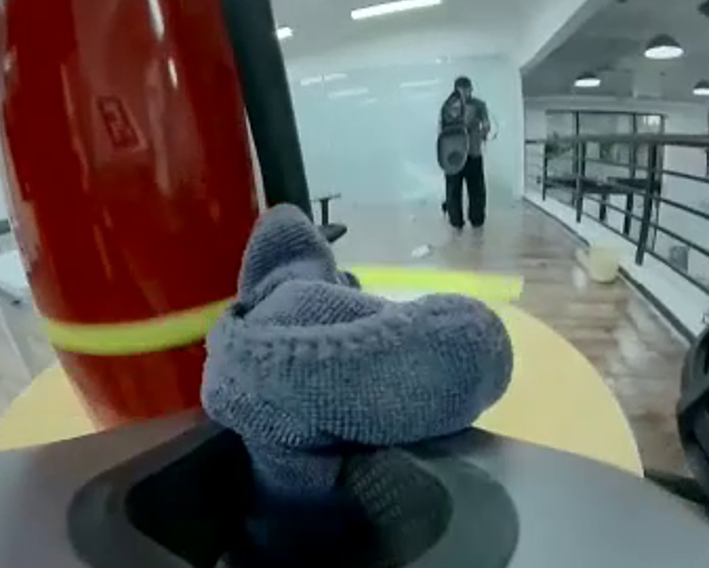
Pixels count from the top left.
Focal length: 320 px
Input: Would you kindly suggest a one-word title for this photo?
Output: Cloth
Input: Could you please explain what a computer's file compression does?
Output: It encodes data more efficiently so that a file takes up less storage space.
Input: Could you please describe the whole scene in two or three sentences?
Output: A bunched grey-blue cloth is right in front of the camera, above a dark opening, with a shiny red cylindrical object wrapped by a yellow-green band to its left. Behind them is a round, pale yellow surface. Farther back, a person stands in a bright indoor space with a shiny floor and a railing along the right side.
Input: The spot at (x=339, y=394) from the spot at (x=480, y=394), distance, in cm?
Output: ~3.3 centimeters
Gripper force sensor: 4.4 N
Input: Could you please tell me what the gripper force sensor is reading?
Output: It reads 4.4 N.
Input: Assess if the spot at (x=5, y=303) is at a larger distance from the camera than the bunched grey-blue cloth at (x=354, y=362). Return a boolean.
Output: true
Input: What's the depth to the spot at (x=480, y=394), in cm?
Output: ~7.4 centimeters
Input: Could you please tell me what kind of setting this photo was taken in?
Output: It was taken in a bright indoor space with ceiling lights, a shiny wood-look floor and a railing.
